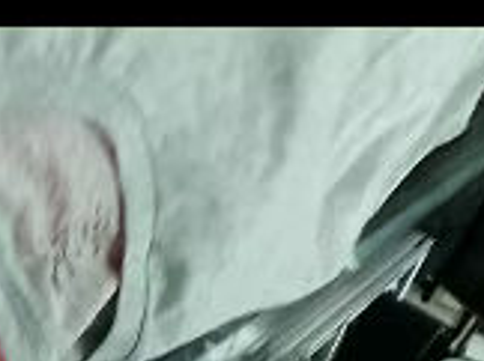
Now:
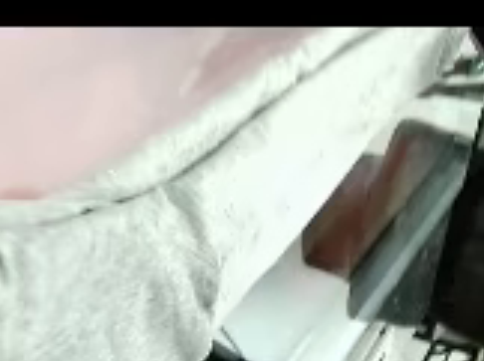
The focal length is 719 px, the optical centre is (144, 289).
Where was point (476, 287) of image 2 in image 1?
out of view
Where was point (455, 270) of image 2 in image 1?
[477, 237]
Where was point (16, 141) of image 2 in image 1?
out of view
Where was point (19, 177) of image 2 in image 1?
out of view
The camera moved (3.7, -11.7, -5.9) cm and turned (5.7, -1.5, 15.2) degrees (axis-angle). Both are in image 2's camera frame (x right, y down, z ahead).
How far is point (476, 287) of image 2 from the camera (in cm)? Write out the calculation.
In image 1: out of view, so can't triangulate
Estimated depth ≈ 172.4 cm
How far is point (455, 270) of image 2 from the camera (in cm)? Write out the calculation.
In image 1: (477, 237)
Lens distortion: small
With the camera's turn undone = (477, 237) rotated by (-5.7, 1.5, -15.2) degrees = (481, 219)
Disparity in y = 219 - 270 = -51 px
Pixels from centre = 219 - 289 = -70 px
Depth = (focal length * move down - pixels from centre * move ahead) / disparity = (719 * (-11.7) - (-70) * (-5.9)) / (-51) = (-8412.3 - 413) / (-51) = -8825.3 / (-51) = 173.0 cm
